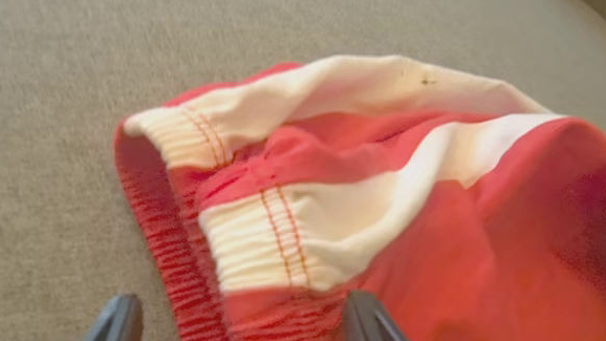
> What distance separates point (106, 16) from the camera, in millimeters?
190 millimeters
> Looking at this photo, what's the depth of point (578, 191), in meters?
0.198 meters
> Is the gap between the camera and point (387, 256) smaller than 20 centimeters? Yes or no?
yes
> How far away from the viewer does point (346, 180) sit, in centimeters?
13.8 centimeters
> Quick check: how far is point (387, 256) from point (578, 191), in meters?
0.102 meters
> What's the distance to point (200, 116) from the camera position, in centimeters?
13.8 centimeters
